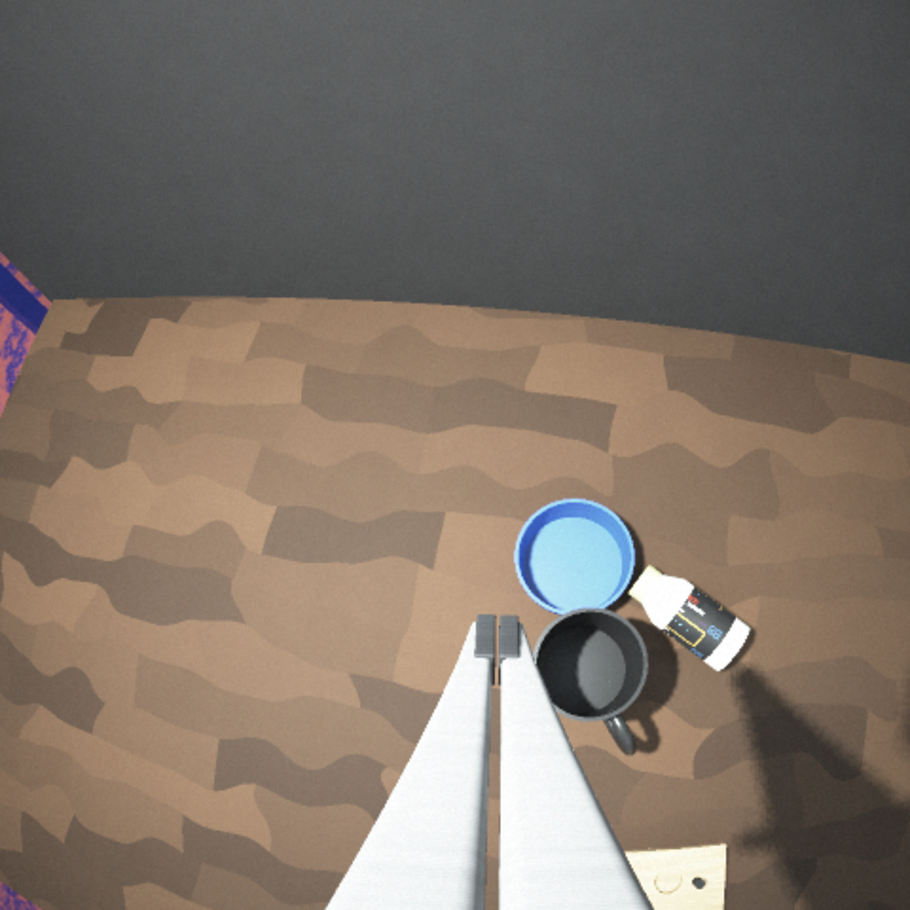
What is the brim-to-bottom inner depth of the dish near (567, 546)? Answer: 3 cm
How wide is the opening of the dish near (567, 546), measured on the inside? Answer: 9 cm
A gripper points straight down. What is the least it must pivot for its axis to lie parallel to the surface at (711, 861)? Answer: 90°
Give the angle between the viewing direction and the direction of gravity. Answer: 24°
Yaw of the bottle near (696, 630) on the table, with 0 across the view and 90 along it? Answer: 41°
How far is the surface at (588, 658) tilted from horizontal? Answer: 0°
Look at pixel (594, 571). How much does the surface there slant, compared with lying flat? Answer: 0°
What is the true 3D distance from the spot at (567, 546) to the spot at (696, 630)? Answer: 13 cm
